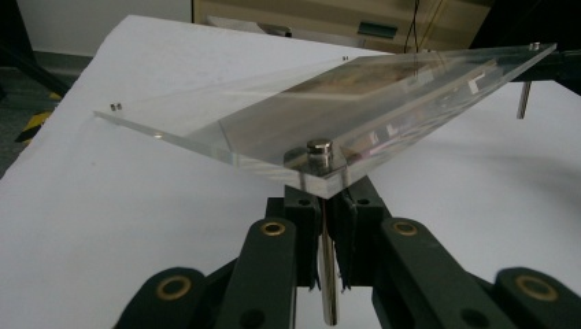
**Question:** Need to know the nearer one: the point at (114, 225) or the point at (228, 78).
**Answer:** The point at (114, 225)

**Question:** Camera-to-point at (133, 225) range? Round it. Don't use digits.
**Answer:** Eighteen centimetres

**Question:** Distance of the point at (114, 225) relative to the point at (478, 15)? Round it. Don't use digits.
**Answer:** One hundred eighty-three centimetres

**Question:** So how far is the point at (128, 77) from the point at (228, 78)? Round it. Don't use digits.
**Answer:** Ten centimetres

**Question:** Tell me how far into the scene the point at (128, 77) sits, measured from the camera. Round it. Don't use digits.
**Answer:** Thirty centimetres

**Question:** I need the actual distance from the point at (277, 47) to the point at (133, 225), not the on-screen one. Round it. Don't use digits.
**Answer:** Thirty-four centimetres

**Question:** the point at (478, 15) further from lens than the point at (436, 176)
Answer yes or no.
**Answer:** Yes

